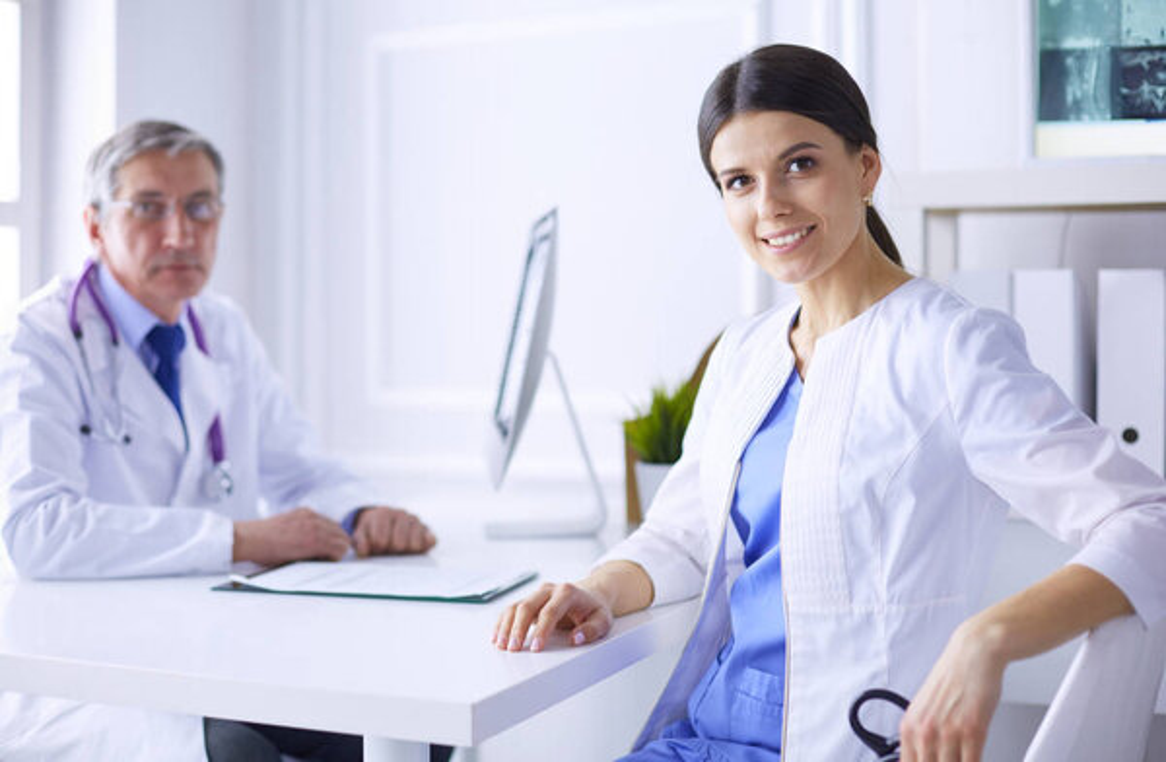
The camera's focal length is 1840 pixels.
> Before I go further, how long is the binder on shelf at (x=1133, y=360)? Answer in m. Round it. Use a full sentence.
A ruler laid along the binder on shelf at (x=1133, y=360) would read about 0.26 m.
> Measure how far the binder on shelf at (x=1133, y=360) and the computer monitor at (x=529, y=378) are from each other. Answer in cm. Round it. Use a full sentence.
Measured point to point, the binder on shelf at (x=1133, y=360) and the computer monitor at (x=529, y=378) are 84 cm apart.
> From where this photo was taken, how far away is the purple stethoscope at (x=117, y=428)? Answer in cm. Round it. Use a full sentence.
The camera sees the purple stethoscope at (x=117, y=428) at a depth of 255 cm.
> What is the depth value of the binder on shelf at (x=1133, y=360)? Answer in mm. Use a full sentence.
The binder on shelf at (x=1133, y=360) appears at a camera distance of 2534 mm.
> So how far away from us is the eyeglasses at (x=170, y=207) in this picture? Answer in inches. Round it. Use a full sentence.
Looking through the camera, the eyeglasses at (x=170, y=207) is about 106 in away.
